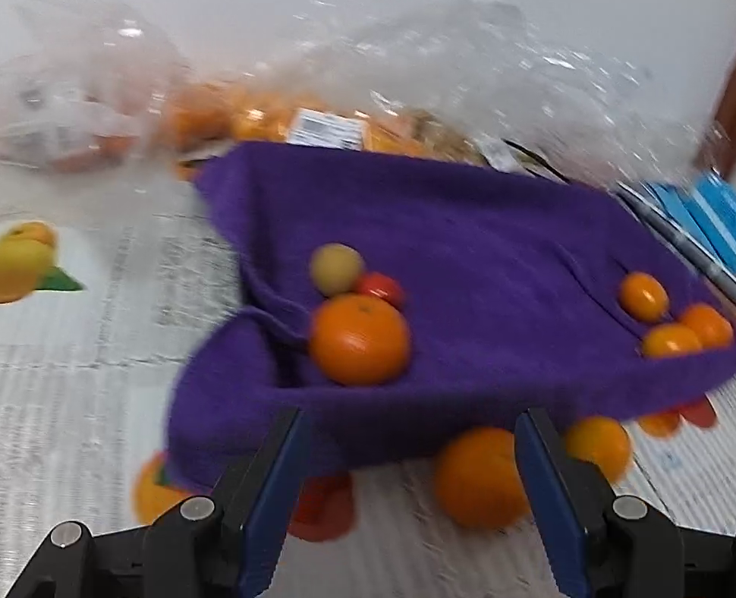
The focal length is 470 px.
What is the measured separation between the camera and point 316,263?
23.0 cm

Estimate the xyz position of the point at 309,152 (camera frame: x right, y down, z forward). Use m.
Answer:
(-0.041, -0.097, 0.301)

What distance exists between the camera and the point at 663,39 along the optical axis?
0.474 m

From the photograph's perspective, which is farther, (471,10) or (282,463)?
(471,10)

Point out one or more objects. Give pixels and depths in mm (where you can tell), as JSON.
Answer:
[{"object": "pale fruit", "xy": [335, 268], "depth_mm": 226}, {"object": "small red fruit", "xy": [383, 287]}]

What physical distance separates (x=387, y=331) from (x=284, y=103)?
268 millimetres

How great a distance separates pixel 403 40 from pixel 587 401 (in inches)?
14.70

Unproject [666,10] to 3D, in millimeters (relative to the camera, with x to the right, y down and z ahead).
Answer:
(393, -397, 444)

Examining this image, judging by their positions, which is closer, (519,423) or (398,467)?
(519,423)

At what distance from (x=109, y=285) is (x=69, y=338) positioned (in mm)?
39

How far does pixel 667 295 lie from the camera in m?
0.307

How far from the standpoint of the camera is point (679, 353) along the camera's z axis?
21.6 cm

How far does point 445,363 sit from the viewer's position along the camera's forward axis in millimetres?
221

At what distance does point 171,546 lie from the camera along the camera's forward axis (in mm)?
66

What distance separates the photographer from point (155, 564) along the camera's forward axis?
0.061 meters

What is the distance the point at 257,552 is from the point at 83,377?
0.464ft

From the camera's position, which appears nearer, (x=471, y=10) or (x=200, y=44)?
(x=200, y=44)

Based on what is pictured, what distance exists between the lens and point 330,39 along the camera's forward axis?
0.387 meters
